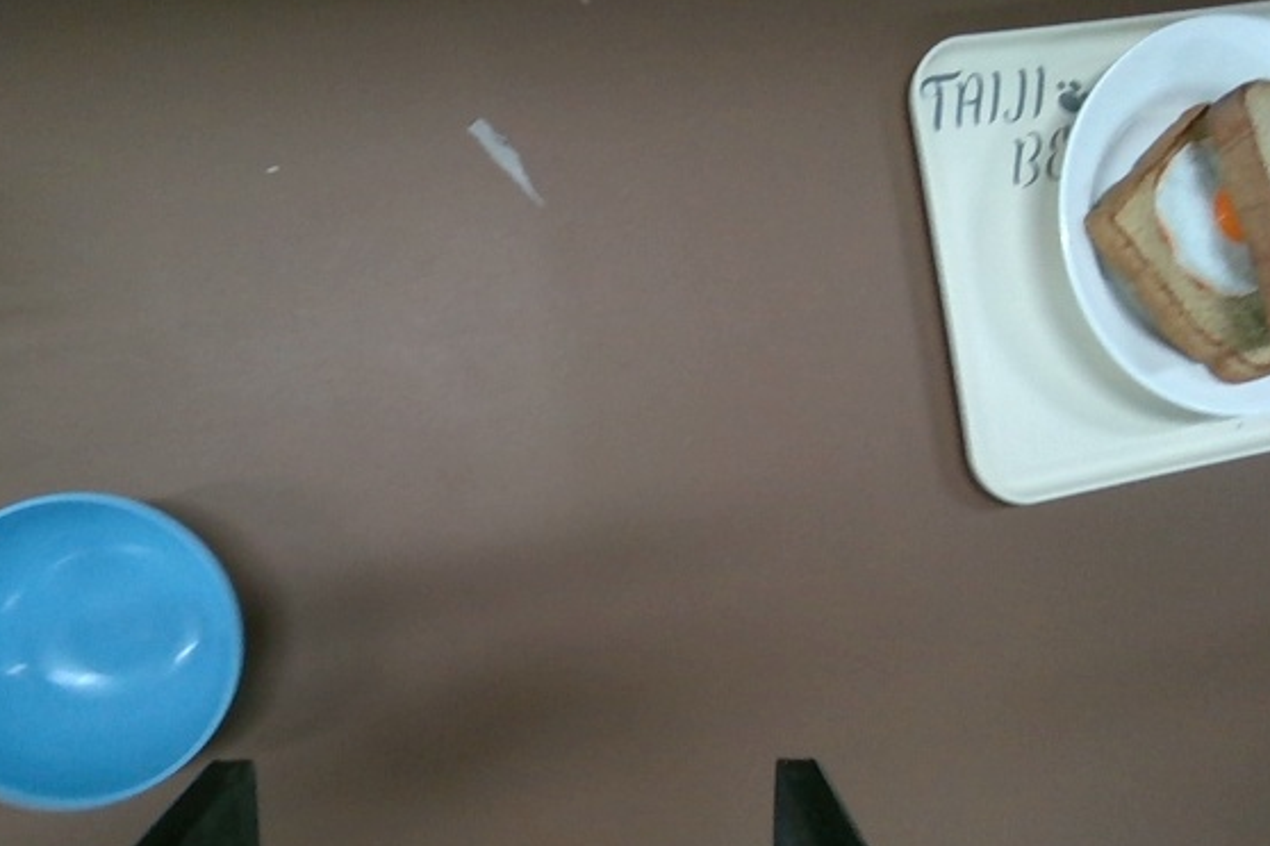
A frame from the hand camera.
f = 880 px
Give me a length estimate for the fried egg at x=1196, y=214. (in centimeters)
8.2 centimeters

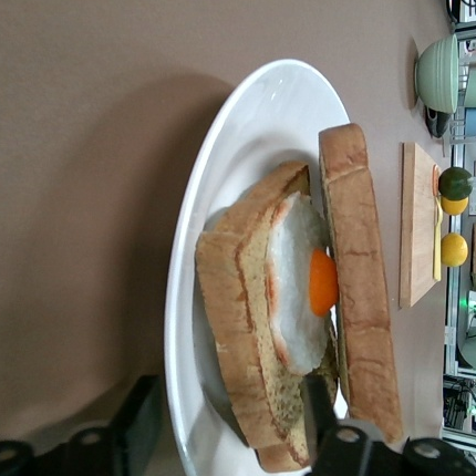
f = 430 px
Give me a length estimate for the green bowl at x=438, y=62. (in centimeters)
10.3 centimeters

